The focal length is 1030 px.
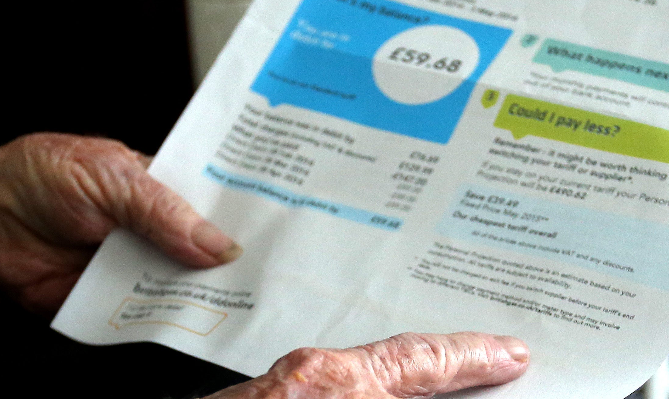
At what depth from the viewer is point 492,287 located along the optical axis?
49 centimetres

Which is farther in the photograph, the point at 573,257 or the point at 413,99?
the point at 413,99

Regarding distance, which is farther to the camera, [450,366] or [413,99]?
[413,99]

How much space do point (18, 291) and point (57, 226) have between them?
0.07m

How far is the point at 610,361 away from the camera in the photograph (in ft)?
1.48

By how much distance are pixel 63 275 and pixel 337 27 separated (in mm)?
244

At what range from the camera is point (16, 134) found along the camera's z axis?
1.06 metres

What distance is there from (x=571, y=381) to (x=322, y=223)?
0.17 meters

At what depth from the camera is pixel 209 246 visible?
56 centimetres

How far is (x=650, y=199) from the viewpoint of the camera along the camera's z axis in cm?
49

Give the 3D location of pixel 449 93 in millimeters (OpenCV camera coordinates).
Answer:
(65, -59, 579)

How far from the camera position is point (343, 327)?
510 mm

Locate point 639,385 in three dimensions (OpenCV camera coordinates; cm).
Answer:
(13, 8, 44)

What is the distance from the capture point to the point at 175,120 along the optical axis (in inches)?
43.4

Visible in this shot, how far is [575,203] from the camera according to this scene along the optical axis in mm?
501

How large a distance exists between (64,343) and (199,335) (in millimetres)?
145

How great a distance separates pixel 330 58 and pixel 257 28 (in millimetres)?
56

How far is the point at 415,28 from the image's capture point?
60cm

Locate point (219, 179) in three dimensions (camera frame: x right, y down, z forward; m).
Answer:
(-0.07, -0.01, 0.60)

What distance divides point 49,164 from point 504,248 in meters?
0.30
